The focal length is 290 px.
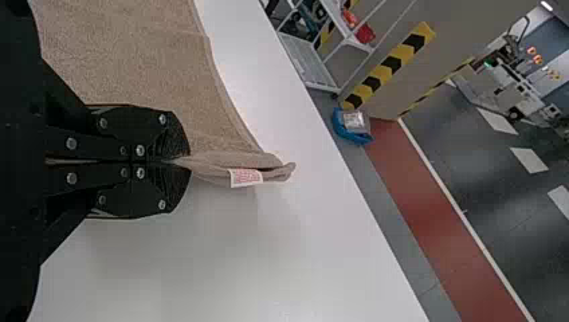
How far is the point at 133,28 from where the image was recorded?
30.3cm

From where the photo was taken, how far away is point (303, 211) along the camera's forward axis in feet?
1.004

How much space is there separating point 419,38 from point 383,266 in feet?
6.200

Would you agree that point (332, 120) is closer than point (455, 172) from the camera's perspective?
Yes

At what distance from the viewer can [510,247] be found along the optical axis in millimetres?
2707

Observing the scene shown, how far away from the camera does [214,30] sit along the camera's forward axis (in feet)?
1.304

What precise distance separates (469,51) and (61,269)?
262.6cm

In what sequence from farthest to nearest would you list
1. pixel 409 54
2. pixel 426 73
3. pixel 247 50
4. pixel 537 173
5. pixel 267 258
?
1. pixel 537 173
2. pixel 426 73
3. pixel 409 54
4. pixel 247 50
5. pixel 267 258

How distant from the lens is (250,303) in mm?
222

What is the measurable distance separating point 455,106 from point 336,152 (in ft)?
16.624

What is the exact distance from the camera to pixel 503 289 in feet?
7.122

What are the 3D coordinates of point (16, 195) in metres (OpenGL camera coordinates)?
(-0.090, -0.012, -0.095)

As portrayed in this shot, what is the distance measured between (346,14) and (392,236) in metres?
1.479

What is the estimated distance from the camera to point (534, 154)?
246.32 inches

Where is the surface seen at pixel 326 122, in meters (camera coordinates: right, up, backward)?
(0.266, 0.259, -2.042)

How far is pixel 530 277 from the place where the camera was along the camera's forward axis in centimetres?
257.7

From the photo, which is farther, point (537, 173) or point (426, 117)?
point (537, 173)
